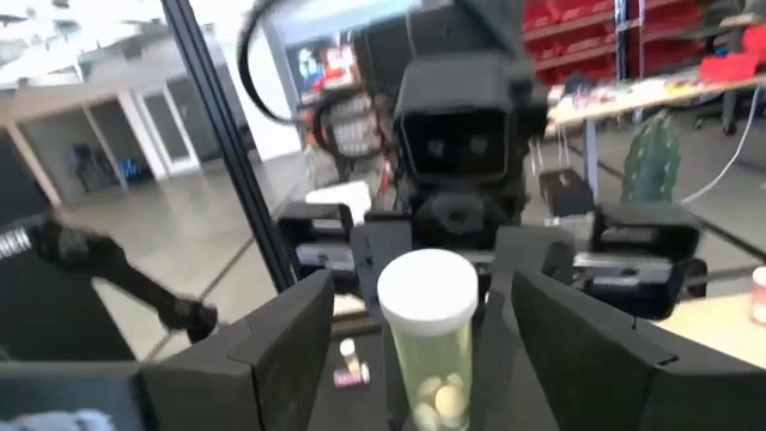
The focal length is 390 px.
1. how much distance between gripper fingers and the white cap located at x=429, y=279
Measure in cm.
0.4
